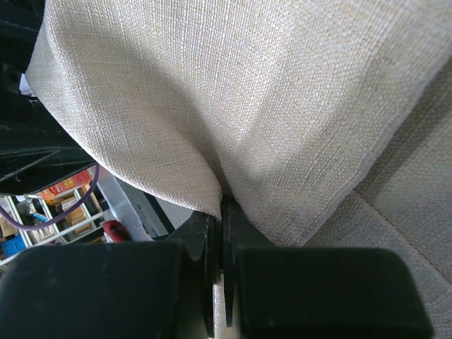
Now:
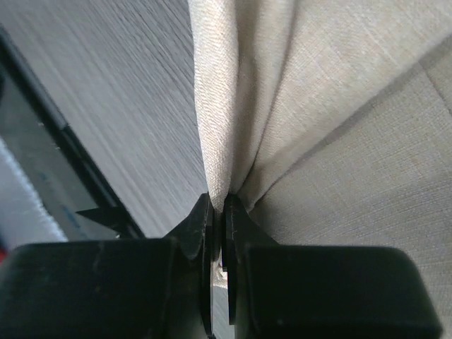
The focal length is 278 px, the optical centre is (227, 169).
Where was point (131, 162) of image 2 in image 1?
[172, 207]
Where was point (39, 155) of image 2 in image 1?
[134, 192]
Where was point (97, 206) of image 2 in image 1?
[167, 232]
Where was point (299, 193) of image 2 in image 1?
hidden
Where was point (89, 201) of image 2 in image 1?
[163, 228]
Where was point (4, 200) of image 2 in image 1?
[128, 217]
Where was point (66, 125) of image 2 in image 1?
hidden
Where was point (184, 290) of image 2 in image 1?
on the gripper
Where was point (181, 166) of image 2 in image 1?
hidden
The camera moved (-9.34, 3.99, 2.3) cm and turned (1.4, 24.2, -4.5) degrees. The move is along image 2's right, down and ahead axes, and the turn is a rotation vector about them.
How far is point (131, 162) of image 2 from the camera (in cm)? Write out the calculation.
Same point in image 1: (172, 207)
Lens distortion: small
Corrected for the turn = (172, 207) rotated by (-1.4, -24.2, 4.5) degrees = (25, 212)
Disparity in x = 25 - 131 = -106 px
Pixels from centre = 25 - 227 = -202 px
Depth = (focal length · move right - pixels from centre · move ahead) / disparity = (278 · (-9.34) - (-202) · 2.3) / (-106) = (-2596.52 - (-464.6)) / (-106) = -2131.92 / (-106) = 20.1 cm
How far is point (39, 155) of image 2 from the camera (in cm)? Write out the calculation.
Same point in image 1: (134, 192)
Lens distortion: small
Corrected for the turn = (134, 192) rotated by (-1.4, -24.2, 4.5) degrees = (-32, 192)
Disparity in x = -32 - 39 = -71 px
Pixels from centre = -32 - 227 = -259 px
Depth = (focal length · move right - pixels from centre · move ahead) / disparity = (278 · (-9.34) - (-259) · 2.3) / (-71) = (-2596.52 - (-595.7)) / (-71) = -2000.82 / (-71) = 28.2 cm
